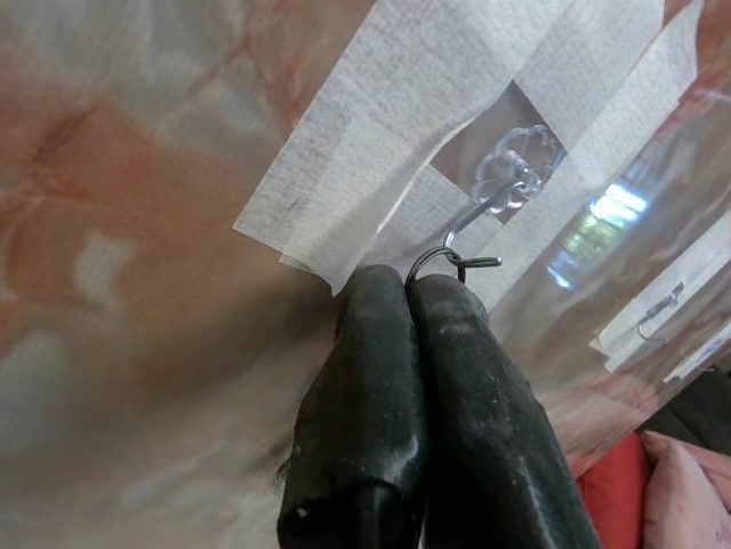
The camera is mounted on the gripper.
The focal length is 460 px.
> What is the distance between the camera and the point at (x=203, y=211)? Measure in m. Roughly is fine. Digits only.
0.08
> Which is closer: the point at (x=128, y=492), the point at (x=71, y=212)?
point at (x=71, y=212)
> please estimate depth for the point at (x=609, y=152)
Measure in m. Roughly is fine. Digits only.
0.13
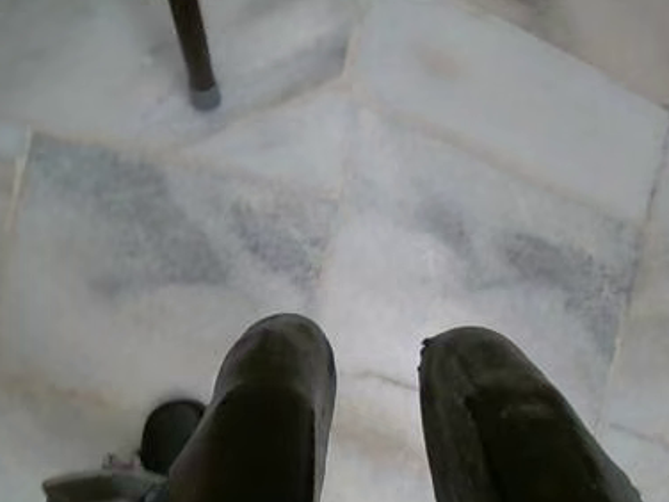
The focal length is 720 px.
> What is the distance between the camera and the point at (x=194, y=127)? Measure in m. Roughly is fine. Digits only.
0.66
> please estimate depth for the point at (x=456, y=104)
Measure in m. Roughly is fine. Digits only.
0.68
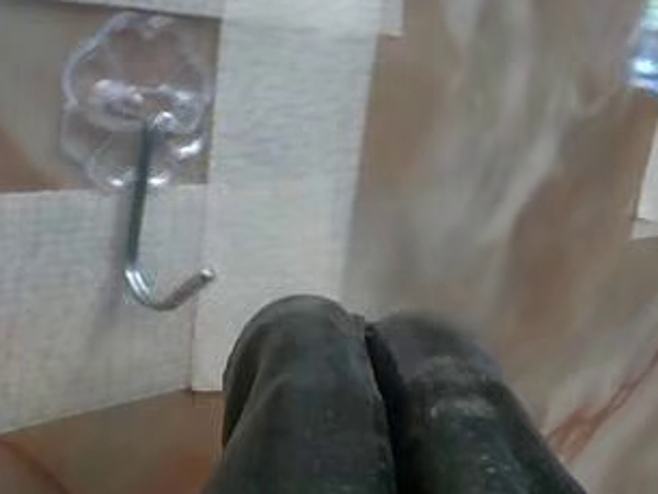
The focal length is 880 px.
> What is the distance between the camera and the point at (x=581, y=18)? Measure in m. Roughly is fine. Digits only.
0.19
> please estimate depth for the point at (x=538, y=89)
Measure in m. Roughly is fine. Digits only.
0.18
